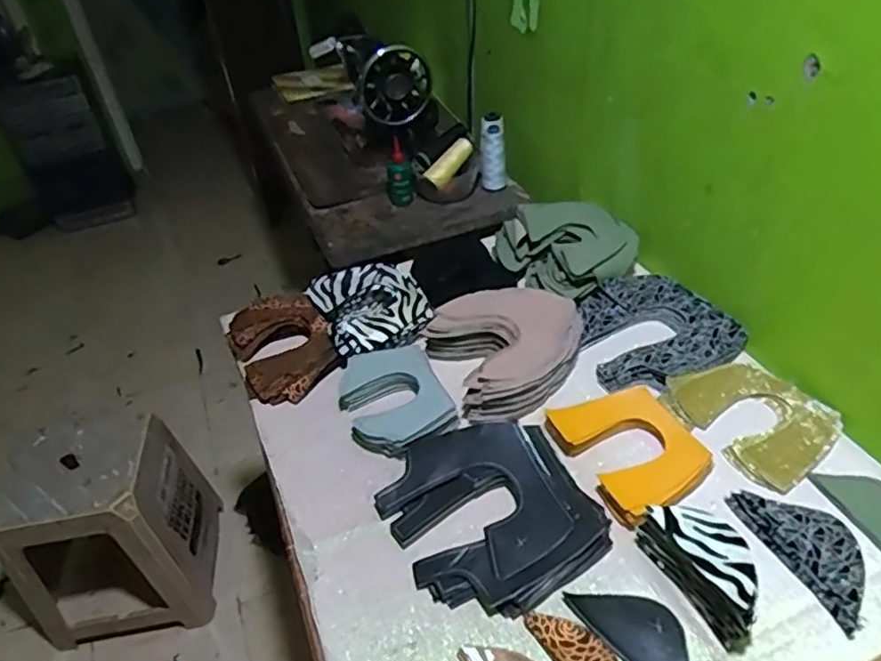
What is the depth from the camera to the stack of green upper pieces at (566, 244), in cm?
92.6
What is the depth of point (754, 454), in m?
0.703
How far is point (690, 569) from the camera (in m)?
0.541
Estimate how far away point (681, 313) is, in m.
0.807
